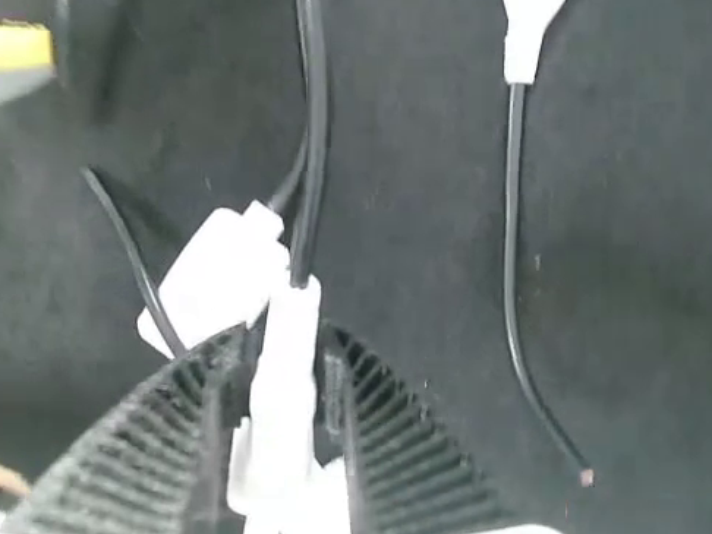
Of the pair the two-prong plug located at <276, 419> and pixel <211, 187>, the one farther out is pixel <211, 187>.
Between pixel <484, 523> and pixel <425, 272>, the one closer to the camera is pixel <484, 523>.
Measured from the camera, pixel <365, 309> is 22.4 cm away.
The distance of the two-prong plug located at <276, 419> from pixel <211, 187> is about 12.1 cm.
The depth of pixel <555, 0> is 20.6 cm.
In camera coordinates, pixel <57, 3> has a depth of 21.6 cm.
